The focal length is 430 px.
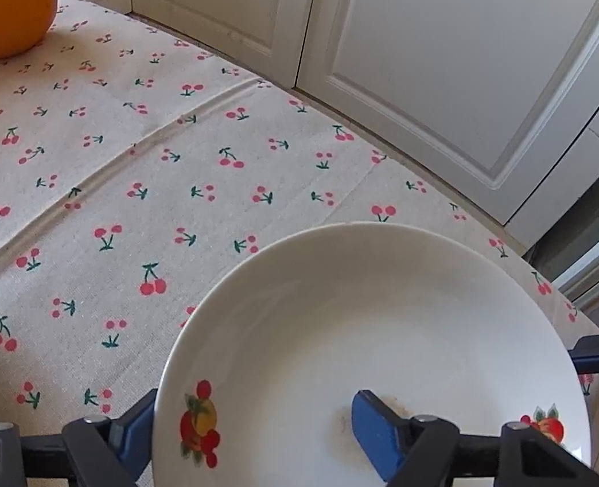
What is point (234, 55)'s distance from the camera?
1038mm

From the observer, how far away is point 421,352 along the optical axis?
0.565ft

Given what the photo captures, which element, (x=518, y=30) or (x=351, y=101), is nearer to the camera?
(x=518, y=30)

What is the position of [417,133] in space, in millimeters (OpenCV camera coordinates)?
(252, -237, 873)

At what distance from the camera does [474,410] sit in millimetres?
165

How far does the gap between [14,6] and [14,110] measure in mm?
97

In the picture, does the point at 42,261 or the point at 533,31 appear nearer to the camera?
the point at 42,261

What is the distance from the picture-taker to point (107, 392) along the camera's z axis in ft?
0.508

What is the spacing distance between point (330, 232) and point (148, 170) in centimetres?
11.6

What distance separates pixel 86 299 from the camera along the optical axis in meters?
0.176

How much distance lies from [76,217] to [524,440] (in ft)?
0.699

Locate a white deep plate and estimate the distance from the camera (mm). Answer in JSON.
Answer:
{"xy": [372, 324], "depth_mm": 172}

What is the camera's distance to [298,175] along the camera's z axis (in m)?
0.240

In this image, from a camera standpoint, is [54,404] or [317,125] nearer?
[54,404]

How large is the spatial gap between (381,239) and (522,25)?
0.652 m

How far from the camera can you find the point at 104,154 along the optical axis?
22.6cm

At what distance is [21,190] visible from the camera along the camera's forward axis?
0.204m

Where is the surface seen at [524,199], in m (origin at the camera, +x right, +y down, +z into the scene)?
(0.467, -0.103, 0.799)
